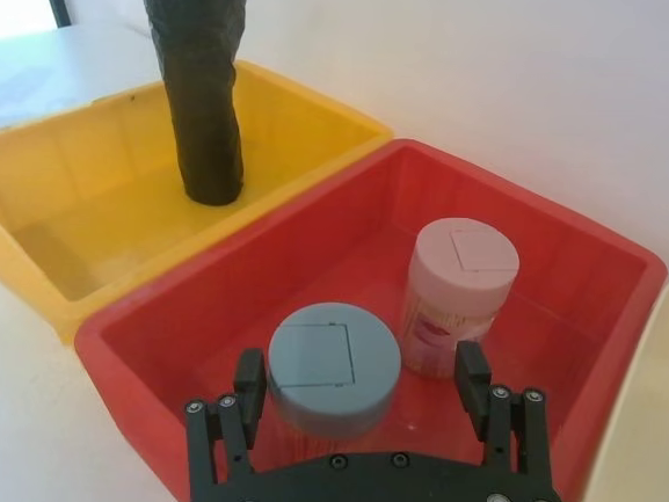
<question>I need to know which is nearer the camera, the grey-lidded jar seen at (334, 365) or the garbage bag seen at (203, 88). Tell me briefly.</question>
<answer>The grey-lidded jar is closer.</answer>
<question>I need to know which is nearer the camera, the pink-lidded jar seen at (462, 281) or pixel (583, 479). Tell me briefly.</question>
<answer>Pixel (583, 479) is closer.</answer>
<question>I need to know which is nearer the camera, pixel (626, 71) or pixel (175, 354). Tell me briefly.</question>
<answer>Pixel (175, 354) is closer.</answer>
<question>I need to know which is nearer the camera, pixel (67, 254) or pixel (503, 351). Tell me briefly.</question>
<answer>Pixel (503, 351) is closer.</answer>
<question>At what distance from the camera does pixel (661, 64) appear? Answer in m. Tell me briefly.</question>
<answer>It's roughly 0.267 meters from the lens.</answer>
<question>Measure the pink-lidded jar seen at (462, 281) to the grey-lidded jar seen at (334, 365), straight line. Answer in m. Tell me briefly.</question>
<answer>Around 0.082 meters.</answer>
